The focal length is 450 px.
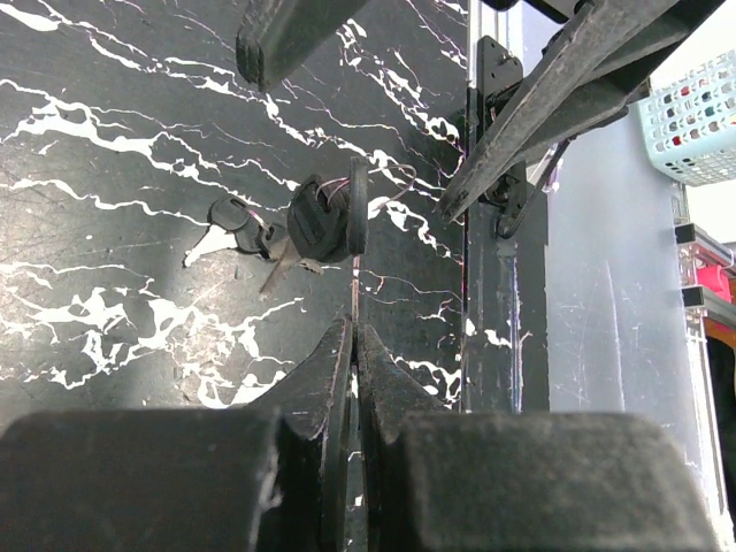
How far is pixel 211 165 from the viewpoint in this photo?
0.283 m

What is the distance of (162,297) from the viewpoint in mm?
252

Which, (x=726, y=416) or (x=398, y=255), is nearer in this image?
(x=398, y=255)

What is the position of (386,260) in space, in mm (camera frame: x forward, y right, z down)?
(354, 21, -15)

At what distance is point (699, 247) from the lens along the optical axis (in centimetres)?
74.2

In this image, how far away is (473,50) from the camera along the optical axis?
1.579ft

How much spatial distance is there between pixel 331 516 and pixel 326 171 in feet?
0.966

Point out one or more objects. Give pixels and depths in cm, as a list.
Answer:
- key (324, 220): 14.8 cm

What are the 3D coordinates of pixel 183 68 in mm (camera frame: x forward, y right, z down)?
(283, -112, -134)

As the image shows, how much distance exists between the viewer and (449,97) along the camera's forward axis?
1.446ft

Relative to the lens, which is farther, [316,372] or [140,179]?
[140,179]

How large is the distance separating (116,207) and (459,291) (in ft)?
0.895

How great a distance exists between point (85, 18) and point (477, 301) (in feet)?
1.145

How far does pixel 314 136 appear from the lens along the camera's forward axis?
0.334m

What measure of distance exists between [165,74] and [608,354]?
1.759 feet

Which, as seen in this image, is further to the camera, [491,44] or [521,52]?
[521,52]

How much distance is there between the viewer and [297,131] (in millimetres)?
326

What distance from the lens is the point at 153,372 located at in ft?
0.794
